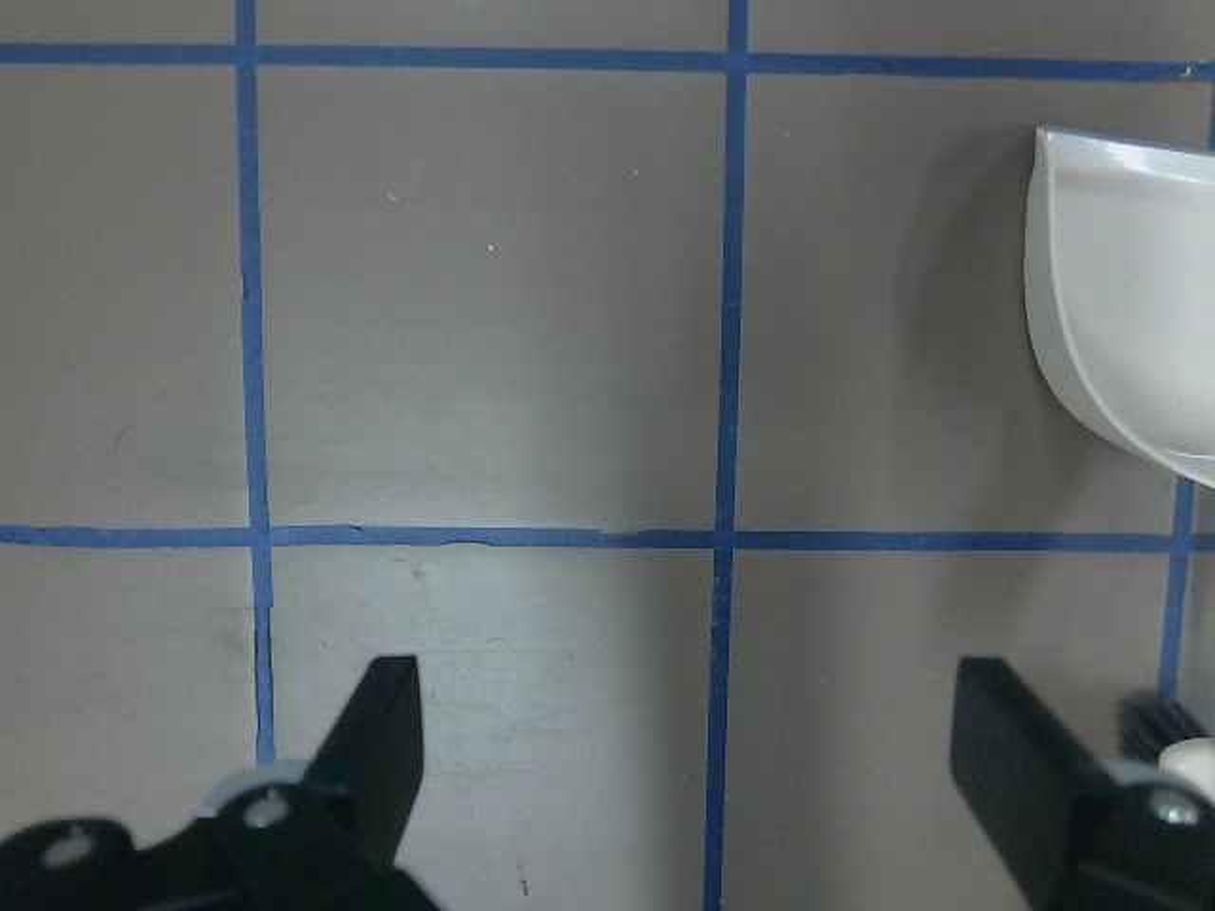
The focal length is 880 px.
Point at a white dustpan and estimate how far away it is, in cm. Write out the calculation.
Position in the image: (1121, 226)
Edges: (1120, 141), (1120, 445)
Span in pixels = 445 - 141 = 304 px
Physical span ≈ 15.0 cm
Depth = focal length × physical span / span in pixels = 880 × 15.0 / 304 = 43.4 cm
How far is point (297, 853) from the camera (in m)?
0.09
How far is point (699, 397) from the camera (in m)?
0.44
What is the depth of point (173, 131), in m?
0.42
